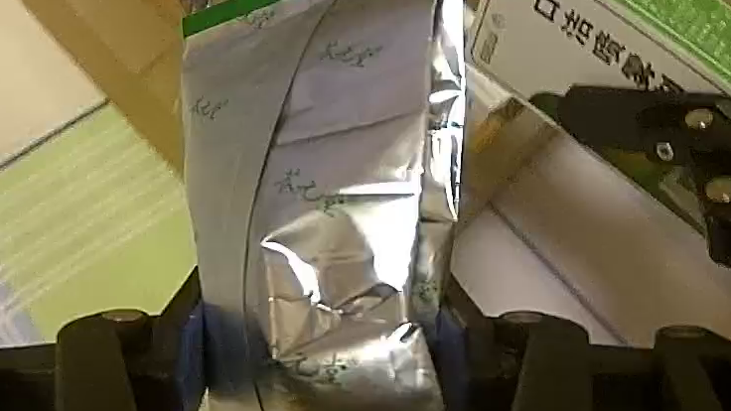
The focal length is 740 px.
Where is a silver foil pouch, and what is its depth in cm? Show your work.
Location: (323, 85)
Edges: (189, 206), (458, 200)
Size in the image = √((458 - 189)² + (206 - 200)²) = 269 px
True size ≈ 4.8 cm
Distance from the camera = focal length × true size / size in the image = 740 × 4.8 / 269 = 13.2 cm
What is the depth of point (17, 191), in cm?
35.6
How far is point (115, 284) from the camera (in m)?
0.336
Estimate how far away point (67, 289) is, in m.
0.331
